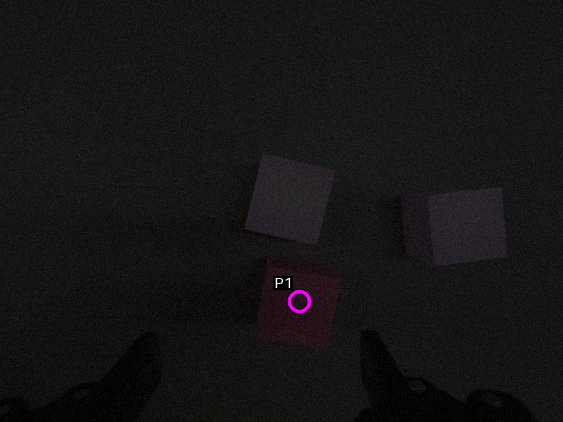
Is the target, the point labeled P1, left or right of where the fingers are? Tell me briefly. The answer is right.
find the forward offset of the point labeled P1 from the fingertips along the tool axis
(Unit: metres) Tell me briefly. That'd be 0.106 metres.
